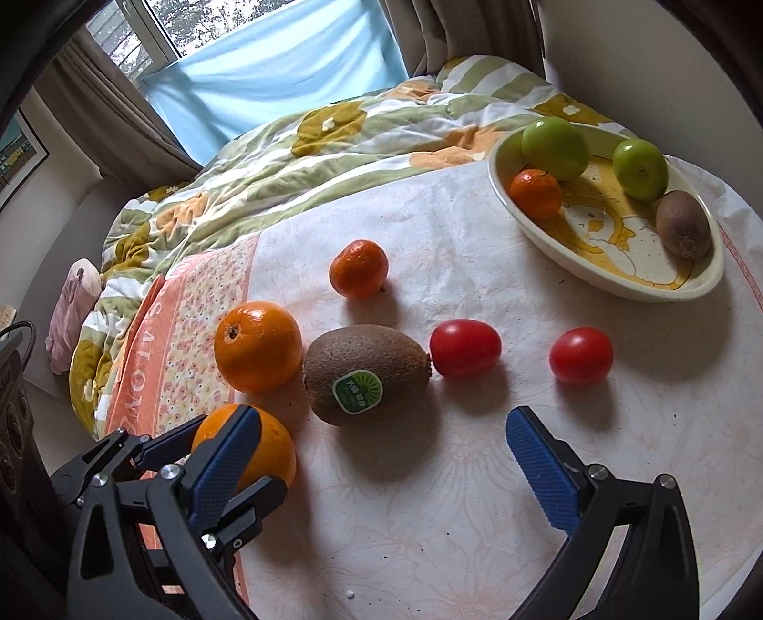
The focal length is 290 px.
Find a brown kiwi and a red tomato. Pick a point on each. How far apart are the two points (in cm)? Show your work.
Brown kiwi: at (364, 373), depth ≈ 12.3 cm
Red tomato: at (465, 347), depth ≈ 13.2 cm
Offset in the image plane ≈ 4.7 cm
Depth offset = 13.2 − 12.3 = 0.9 cm
Distance = √(offset in the image plane² + depth offset²) = √(4.7² + 0.9²) = 4.8 cm
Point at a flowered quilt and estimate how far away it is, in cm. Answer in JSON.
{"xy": [305, 160], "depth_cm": 68.1}
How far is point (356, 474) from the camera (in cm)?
13.9
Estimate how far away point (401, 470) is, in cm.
13.4
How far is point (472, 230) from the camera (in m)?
0.192
